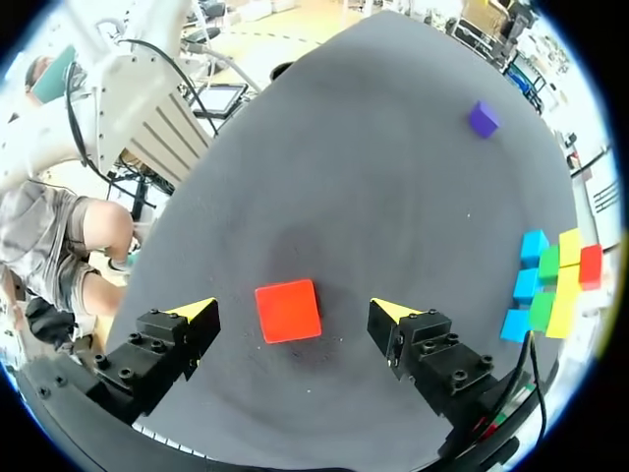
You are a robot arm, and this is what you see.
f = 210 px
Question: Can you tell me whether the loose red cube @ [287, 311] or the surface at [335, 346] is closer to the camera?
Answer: the loose red cube @ [287, 311]

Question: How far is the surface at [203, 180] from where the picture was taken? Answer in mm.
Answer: 147 millimeters

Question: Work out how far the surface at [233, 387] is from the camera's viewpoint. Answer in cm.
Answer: 11.3 centimeters

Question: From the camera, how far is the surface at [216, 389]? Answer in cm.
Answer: 11.2 centimeters

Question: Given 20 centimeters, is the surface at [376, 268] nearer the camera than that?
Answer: yes

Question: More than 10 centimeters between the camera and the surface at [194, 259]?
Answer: yes

